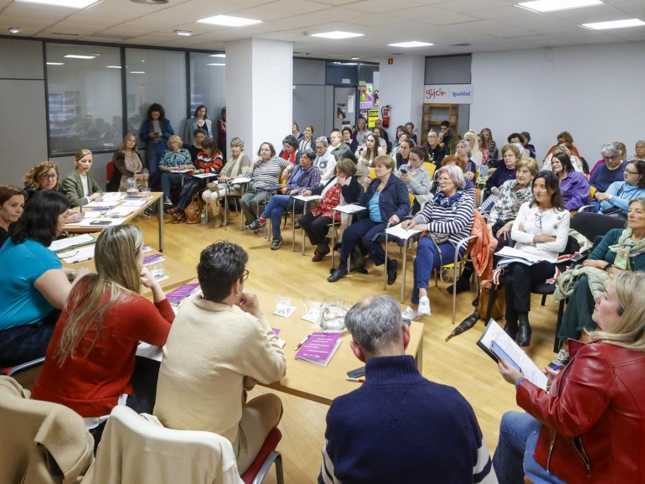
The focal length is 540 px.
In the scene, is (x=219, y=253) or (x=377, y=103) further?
(x=377, y=103)

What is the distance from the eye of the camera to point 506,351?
2.34m

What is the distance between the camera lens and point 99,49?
30.8 feet

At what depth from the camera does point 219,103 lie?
11.1m

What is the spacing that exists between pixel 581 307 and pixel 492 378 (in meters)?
0.78

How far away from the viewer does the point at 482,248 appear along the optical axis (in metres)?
4.69

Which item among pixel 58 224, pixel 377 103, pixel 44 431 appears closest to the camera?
pixel 44 431

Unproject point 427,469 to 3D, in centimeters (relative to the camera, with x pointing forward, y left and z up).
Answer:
(141, -27, -59)

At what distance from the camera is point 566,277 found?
12.9 ft

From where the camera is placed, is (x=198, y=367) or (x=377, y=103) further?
(x=377, y=103)

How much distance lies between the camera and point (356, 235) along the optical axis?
19.0 feet

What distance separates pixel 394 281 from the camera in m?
5.73

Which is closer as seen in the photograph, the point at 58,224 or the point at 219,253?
the point at 219,253

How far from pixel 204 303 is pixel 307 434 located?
1450 mm

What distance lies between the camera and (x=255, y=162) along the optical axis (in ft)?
26.5

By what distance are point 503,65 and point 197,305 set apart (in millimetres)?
10422

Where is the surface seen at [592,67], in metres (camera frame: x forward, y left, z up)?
(9.49, -4.74, 3.07)

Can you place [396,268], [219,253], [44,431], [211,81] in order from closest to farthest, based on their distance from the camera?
[44,431] → [219,253] → [396,268] → [211,81]

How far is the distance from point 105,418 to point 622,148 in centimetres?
703

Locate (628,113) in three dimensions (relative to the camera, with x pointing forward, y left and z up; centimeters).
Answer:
(915, -518, 217)

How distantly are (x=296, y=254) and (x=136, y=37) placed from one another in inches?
183

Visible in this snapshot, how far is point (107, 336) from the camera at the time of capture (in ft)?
7.00

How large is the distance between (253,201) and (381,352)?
6.10 meters
